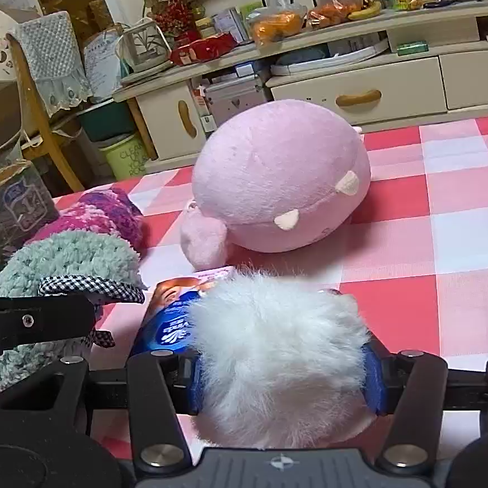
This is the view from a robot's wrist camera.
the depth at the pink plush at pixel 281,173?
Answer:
About 22.3 centimeters.
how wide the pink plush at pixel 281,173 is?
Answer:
I'd put it at 10.5 centimeters.
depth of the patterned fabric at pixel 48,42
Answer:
Close to 132.9 centimeters.
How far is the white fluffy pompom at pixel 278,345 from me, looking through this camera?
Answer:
About 10.8 centimeters from the camera.
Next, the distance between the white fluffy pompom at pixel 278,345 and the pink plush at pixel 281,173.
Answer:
It comes to 13.1 centimeters.
